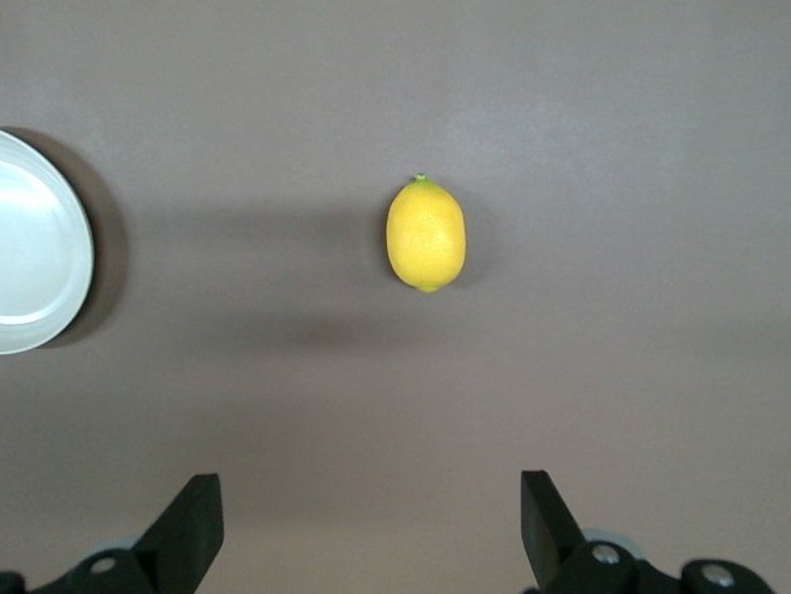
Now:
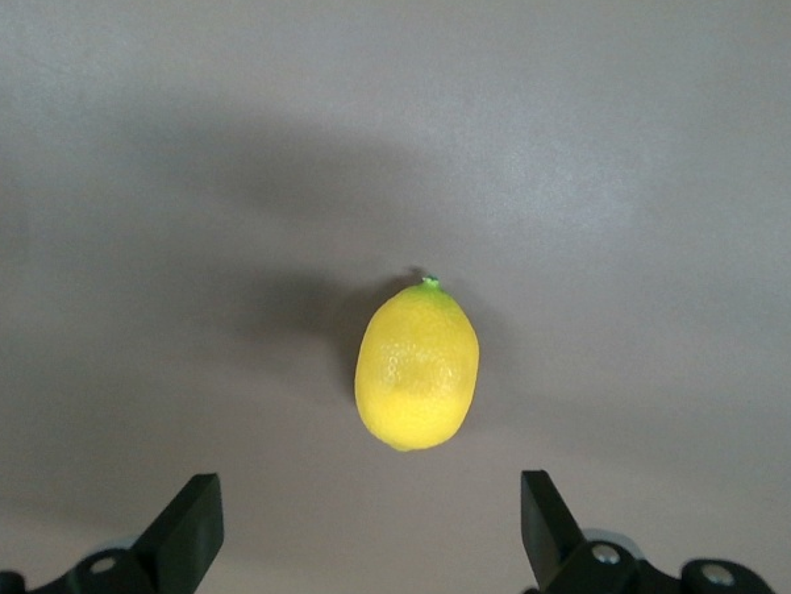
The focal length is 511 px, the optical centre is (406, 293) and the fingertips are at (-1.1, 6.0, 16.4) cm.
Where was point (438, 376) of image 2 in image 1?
[435, 226]
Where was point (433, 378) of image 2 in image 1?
[432, 229]
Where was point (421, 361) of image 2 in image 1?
[422, 220]
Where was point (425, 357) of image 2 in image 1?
[424, 217]
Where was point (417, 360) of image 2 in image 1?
[420, 220]
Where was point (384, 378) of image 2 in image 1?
[403, 238]
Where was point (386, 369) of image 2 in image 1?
[402, 232]
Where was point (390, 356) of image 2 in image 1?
[403, 223]
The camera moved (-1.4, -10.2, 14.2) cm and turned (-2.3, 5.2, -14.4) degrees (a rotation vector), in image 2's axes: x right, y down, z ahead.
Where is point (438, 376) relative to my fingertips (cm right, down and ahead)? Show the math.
Match in image 1: (435, 226)
Lens distortion: small
With the camera's turn undone = (435, 226) rotated by (2.3, -5.2, 14.4) degrees = (407, 209)
Disparity in y = 209 - 376 = -167 px
Pixels from centre = 209 - 293 = -84 px
Depth = (focal length × move down - pixels from centre × move ahead) / disparity = (511 × (-10.2) - (-84) × 14.2) / (-167) = (-5212.2 - (-1192.8)) / (-167) = -4019.4 / (-167) = 24.1 cm
Right of the camera = (x - centre x) × depth / focal length = (438 - 406) × 24.1 / 511 = 1.5 cm
Down from the camera = (y - centre y) × depth / focal length = (376 - 293) × 24.1 / 511 = 3.9 cm
From the fingertips = (right, down, depth) - fingertips = (1.5, 3.9, 24.1) - (-1.1, 6.0, 16.4) = (2.6, -2.1, 7.7) cm
Would the fingertips close on that exact spot? no
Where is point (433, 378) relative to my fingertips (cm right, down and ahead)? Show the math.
Match in image 1: (432, 229)
Lens distortion: small
With the camera's turn undone = (432, 229) rotated by (2.3, -5.2, 14.4) degrees = (404, 211)
Disparity in y = 211 - 378 = -167 px
Pixels from centre = 211 - 293 = -82 px
Depth = (focal length × move down - pixels from centre × move ahead) / disparity = (511 × (-10.2) - (-82) × 14.2) / (-167) = (-5212.2 - (-1164.4)) / (-167) = -4047.8 / (-167) = 24.2 cm
Right of the camera = (x - centre x) × depth / focal length = (433 - 406) × 24.2 / 511 = 1.3 cm
Down from the camera = (y - centre y) × depth / focal length = (378 - 293) × 24.2 / 511 = 4.0 cm
From the fingertips = (right, down, depth) - fingertips = (1.3, 4.0, 24.2) - (-1.1, 6.0, 16.4) = (2.4, -2.0, 7.8) cm
Would the fingertips close on that exact spot? no
